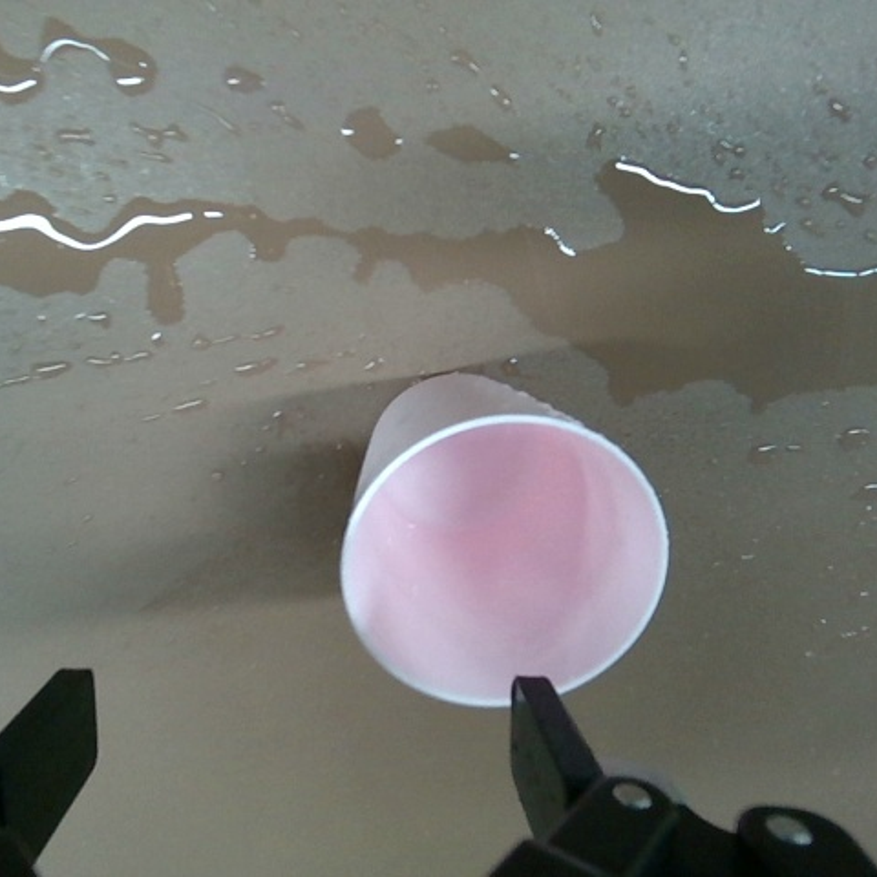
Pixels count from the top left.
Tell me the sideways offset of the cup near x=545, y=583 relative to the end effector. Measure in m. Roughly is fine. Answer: 0.07 metres to the right
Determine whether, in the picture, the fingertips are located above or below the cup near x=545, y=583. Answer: below
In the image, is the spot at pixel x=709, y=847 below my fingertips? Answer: yes
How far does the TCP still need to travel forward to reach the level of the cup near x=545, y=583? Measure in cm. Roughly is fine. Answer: 4 centimetres
